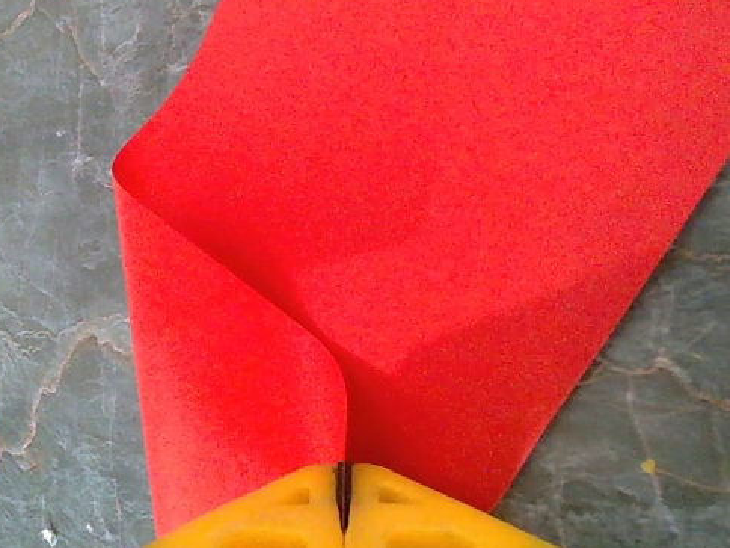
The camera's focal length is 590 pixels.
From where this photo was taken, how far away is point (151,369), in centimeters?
12.1 cm
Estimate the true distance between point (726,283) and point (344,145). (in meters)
0.057 m
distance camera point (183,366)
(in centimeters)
11.4 cm
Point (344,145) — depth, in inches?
3.8 in
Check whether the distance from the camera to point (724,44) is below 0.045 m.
No
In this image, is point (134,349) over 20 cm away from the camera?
No
